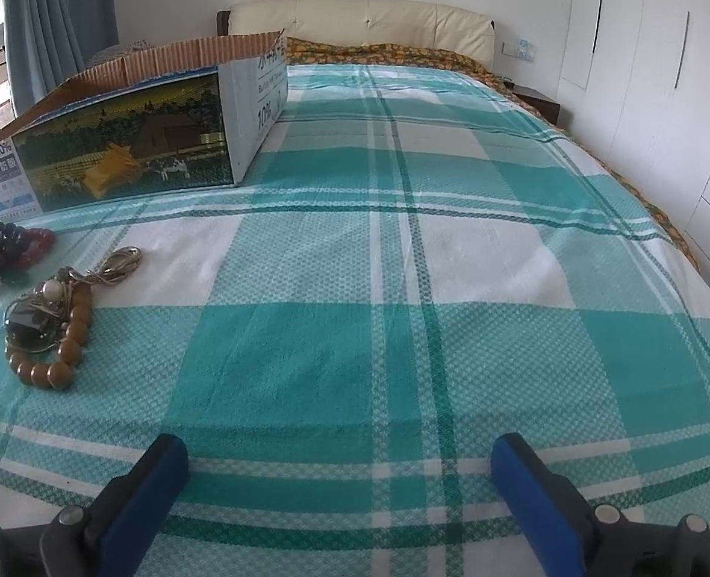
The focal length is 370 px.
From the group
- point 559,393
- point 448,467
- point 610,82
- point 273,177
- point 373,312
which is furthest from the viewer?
point 610,82

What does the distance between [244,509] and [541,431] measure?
0.338 feet

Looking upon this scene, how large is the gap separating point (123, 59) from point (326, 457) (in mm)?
458

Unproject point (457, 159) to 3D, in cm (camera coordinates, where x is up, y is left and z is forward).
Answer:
(10.5, -8.3, 27.9)

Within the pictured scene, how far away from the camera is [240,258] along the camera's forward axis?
0.18 metres

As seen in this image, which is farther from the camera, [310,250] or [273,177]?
[273,177]

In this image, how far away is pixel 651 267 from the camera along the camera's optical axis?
0.19m

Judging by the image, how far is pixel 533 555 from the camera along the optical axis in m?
0.08

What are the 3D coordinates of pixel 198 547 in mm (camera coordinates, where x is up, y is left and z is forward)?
(-74, 45, 80)

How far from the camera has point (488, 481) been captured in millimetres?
100

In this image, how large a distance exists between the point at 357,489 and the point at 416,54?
2.32m

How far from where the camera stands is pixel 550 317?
15.3 cm

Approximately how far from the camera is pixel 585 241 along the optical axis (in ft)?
0.67

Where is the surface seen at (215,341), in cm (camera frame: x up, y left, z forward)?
(-2.0, 5.5, 13.9)

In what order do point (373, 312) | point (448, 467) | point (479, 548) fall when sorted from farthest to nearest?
point (373, 312) → point (448, 467) → point (479, 548)

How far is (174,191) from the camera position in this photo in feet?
0.76

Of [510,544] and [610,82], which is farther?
[610,82]

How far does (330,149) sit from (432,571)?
0.920 ft

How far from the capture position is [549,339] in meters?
0.14

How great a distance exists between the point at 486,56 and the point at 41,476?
2.65m

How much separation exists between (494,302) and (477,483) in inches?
3.35

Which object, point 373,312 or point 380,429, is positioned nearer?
point 380,429

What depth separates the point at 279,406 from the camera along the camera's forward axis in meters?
0.12
